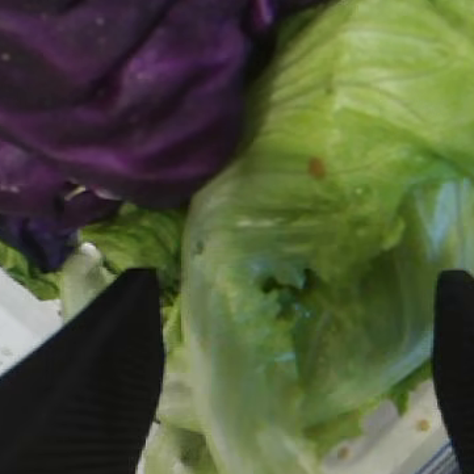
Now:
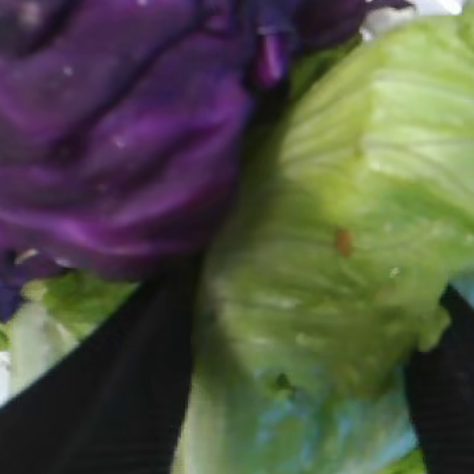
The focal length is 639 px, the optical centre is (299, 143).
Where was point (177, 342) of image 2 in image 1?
on the gripper
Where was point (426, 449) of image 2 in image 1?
on the gripper
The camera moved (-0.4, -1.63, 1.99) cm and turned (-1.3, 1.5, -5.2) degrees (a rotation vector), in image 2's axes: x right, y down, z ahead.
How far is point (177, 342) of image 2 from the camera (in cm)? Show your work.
Match in image 1: it moves with the camera, so can't triangulate
Depth ≈ 9.6 cm
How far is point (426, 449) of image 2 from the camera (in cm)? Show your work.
Match in image 1: it moves with the camera, so can't triangulate
Depth ≈ 9.2 cm
